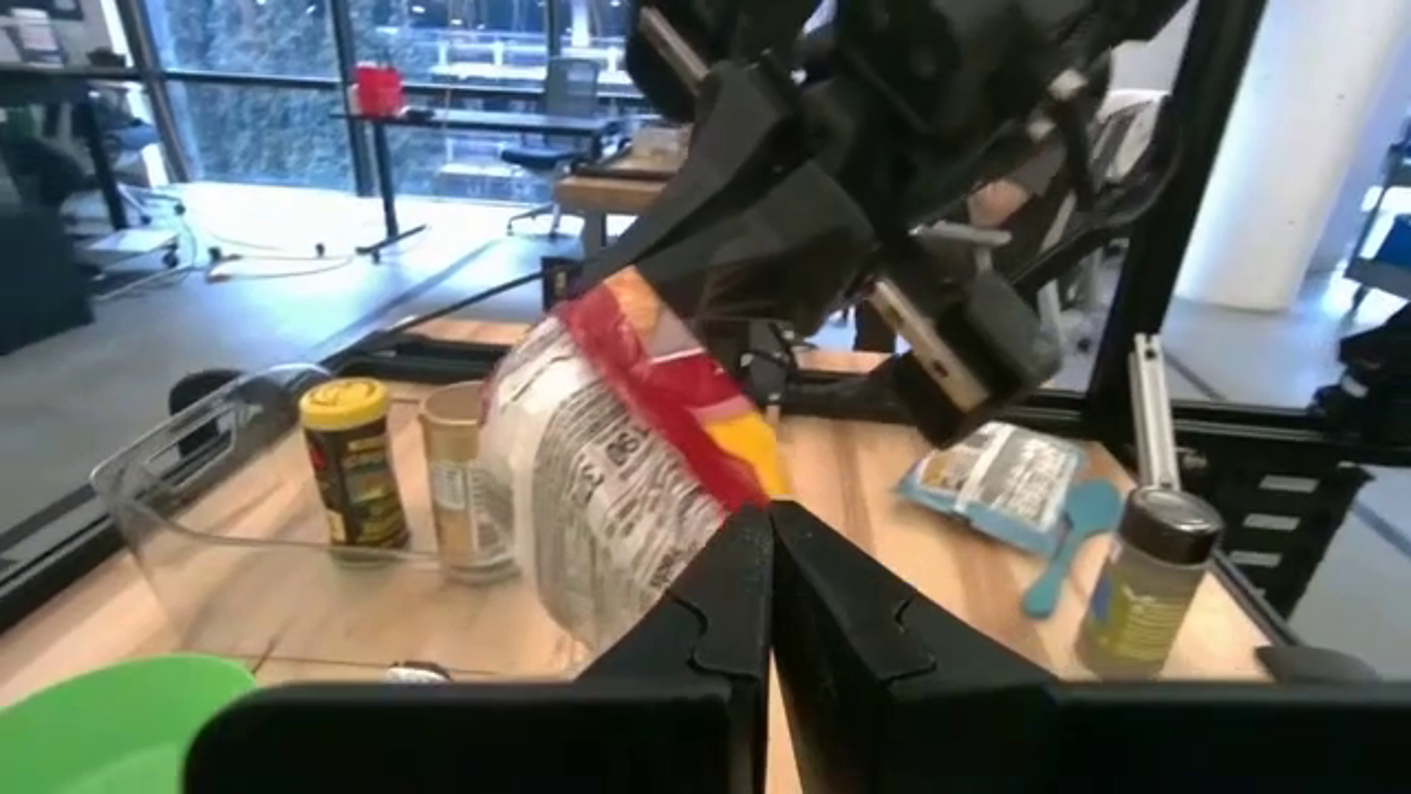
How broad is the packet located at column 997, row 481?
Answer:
roughly 95 millimeters
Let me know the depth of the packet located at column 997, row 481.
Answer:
roughly 515 millimeters
